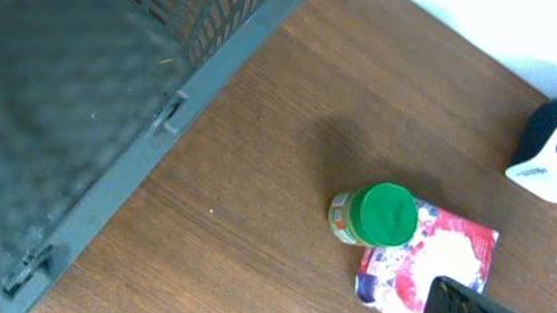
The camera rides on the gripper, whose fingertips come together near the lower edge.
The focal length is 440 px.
[request] What lateral offset do the fingertips have to make up to be aligned with the grey basket at pixel (26, 83) in centimeters?
[reply] Should be 20.5 centimeters left.
[request] The grey basket at pixel (26, 83): how far in front of the fingers, along the direction the hand points in centimeters?
[reply] Roughly 38.3 centimeters ahead of the tips.
